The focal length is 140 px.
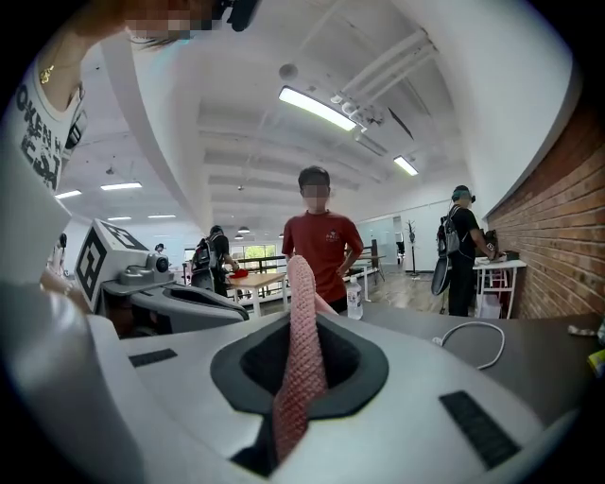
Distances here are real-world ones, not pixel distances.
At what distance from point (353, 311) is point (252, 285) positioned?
122.8cm

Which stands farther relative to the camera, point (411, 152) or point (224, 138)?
point (411, 152)

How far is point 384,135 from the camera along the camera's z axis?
1977 mm

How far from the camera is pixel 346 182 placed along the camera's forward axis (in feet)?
16.849

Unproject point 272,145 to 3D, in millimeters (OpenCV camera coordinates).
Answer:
(-705, -2054, 2710)

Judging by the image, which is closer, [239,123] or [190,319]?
[190,319]

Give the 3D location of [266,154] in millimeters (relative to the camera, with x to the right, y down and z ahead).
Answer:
(-956, -2083, 3103)

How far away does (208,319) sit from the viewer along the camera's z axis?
0.089m

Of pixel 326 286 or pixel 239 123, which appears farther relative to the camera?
pixel 239 123

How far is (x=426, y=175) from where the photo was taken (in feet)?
11.401

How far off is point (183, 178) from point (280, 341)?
9.569ft

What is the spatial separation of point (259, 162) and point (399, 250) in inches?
226.88

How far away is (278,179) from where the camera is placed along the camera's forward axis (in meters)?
4.215

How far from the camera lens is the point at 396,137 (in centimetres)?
199.7

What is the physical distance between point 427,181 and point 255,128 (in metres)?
4.977

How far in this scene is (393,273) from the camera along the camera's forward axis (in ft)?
15.319

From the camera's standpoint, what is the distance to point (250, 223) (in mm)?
5376

